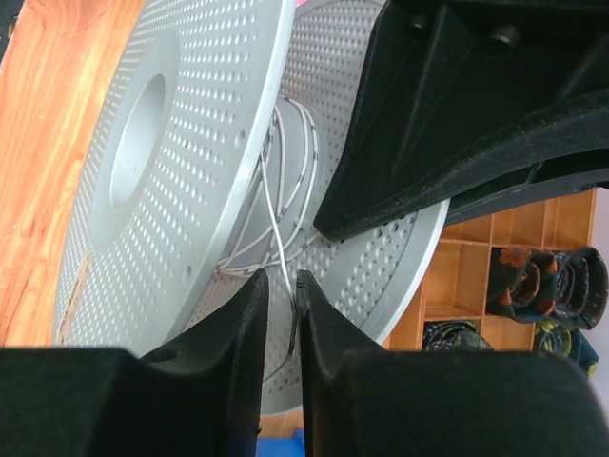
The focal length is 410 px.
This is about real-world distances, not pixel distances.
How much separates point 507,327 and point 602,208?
0.229 m

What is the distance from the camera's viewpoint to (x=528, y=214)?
51.3 cm

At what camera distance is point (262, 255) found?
0.162m

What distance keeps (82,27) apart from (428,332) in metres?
0.438

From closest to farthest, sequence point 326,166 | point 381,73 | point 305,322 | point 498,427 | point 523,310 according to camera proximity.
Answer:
point 498,427, point 305,322, point 381,73, point 326,166, point 523,310

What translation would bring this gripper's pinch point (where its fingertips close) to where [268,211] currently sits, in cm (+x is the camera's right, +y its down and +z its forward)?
(-0.7, -2.5, 1.0)

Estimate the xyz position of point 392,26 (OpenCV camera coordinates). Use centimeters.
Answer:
(2.6, -5.9, 11.9)

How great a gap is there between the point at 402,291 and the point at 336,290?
27 millimetres

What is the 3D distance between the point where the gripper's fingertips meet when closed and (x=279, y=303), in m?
0.009

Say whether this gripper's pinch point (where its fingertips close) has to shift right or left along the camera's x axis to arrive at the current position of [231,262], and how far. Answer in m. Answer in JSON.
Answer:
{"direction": "left", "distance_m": 0.022}

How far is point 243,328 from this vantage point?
90mm

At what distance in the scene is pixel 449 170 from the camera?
102mm

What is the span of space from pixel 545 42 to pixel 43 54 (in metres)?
0.372

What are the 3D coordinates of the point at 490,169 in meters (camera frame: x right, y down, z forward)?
(0.044, -0.014, 0.098)

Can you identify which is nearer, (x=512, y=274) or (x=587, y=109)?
(x=587, y=109)

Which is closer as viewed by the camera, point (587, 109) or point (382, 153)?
point (587, 109)

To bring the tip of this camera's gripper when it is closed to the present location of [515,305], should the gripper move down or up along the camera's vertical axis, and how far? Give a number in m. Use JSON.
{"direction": "down", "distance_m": 0.070}

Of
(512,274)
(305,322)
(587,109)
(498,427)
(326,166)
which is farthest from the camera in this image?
(512,274)

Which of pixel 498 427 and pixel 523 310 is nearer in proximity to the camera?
pixel 498 427

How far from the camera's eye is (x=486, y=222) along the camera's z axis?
0.468 m

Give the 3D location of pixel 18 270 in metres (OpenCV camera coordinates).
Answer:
(-0.236, 0.035, 0.333)

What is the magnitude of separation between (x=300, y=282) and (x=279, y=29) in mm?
73

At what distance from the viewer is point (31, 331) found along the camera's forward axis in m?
0.339

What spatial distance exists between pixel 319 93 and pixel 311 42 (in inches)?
1.29

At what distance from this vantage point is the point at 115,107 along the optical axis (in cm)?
20.1

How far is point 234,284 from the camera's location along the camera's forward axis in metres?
0.171

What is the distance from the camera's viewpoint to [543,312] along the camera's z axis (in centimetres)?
47.4
